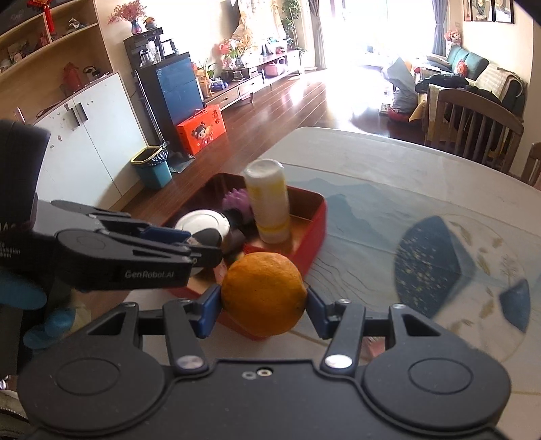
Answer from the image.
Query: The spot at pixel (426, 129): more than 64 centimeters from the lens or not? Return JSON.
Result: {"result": true}
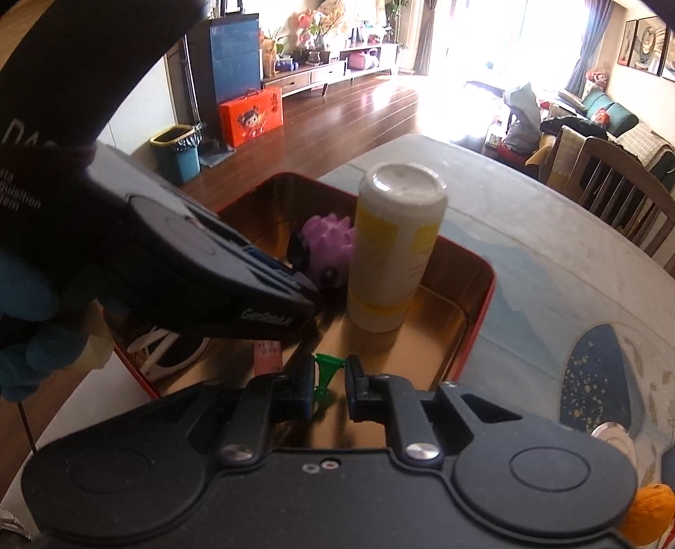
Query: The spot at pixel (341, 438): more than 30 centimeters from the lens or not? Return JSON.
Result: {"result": false}
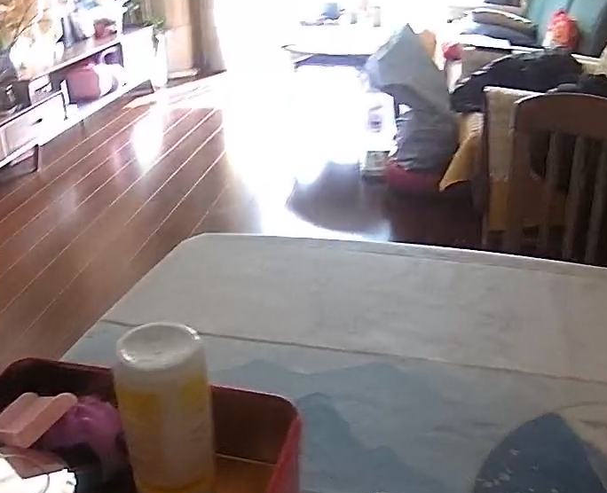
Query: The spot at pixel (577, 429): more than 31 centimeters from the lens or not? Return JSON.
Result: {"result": true}
